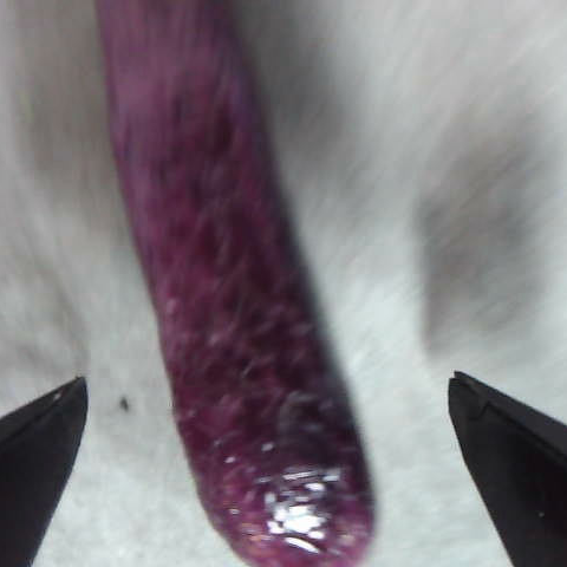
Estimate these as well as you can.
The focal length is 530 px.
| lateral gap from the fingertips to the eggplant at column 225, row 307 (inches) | 0.3 to the left |
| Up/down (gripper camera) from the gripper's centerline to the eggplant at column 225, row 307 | up |
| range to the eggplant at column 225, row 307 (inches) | 4.0 |
